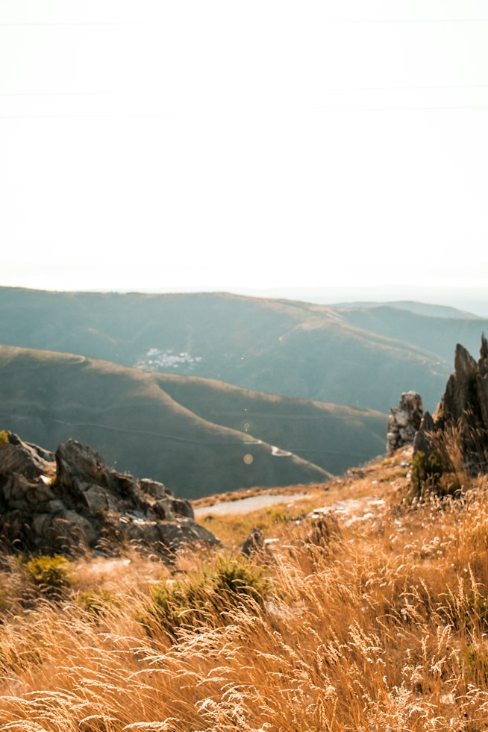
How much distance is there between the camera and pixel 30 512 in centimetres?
1306

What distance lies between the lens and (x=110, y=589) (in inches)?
319

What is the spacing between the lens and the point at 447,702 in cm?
278

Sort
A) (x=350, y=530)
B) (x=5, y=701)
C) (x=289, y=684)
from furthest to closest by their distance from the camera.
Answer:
(x=350, y=530) > (x=5, y=701) > (x=289, y=684)

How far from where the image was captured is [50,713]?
3.53 metres

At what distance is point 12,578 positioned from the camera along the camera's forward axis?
9418mm

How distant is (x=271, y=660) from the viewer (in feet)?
11.2

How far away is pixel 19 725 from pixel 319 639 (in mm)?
1908

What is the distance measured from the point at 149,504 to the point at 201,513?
17.9 meters

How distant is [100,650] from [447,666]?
2.63 m

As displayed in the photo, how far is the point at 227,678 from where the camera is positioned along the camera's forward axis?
135 inches

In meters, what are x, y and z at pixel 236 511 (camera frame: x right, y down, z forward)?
(-0.42, 9.41, 33.21)

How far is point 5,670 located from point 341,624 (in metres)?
3.34

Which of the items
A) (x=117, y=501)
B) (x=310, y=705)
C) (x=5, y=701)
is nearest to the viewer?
(x=310, y=705)

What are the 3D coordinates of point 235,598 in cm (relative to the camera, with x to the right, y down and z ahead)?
(-8, 244, 538)

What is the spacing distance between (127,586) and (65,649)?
3075 millimetres

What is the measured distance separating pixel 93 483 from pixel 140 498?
1.54 meters

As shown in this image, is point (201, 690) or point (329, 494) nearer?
point (201, 690)

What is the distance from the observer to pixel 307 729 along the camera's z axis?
2500mm

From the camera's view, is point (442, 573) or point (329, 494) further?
point (329, 494)

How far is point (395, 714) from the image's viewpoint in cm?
229

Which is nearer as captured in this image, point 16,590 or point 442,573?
point 442,573

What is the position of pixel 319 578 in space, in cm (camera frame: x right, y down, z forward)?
(74, 212, 509)
